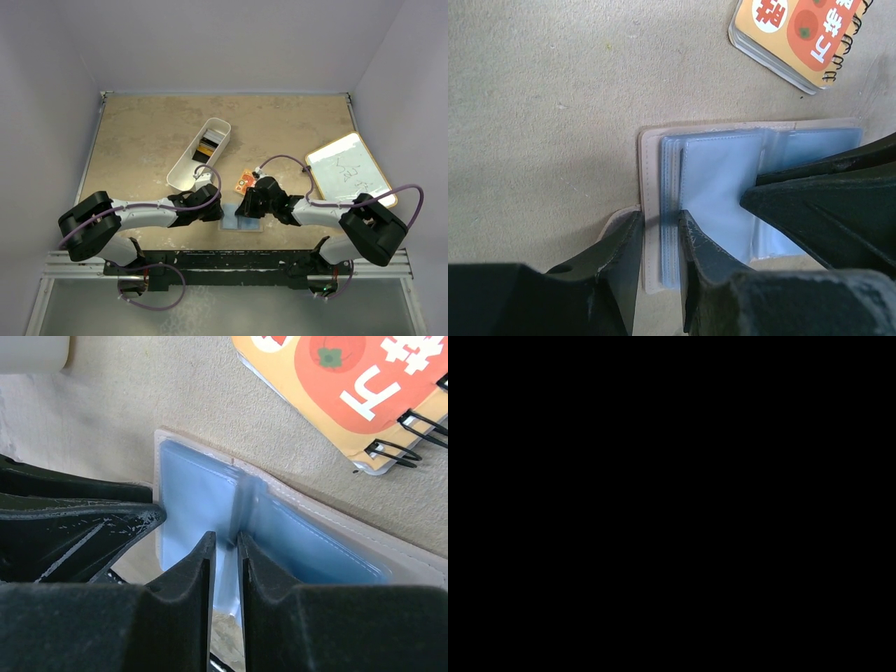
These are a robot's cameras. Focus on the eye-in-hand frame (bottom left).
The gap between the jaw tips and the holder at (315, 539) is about 2 in.
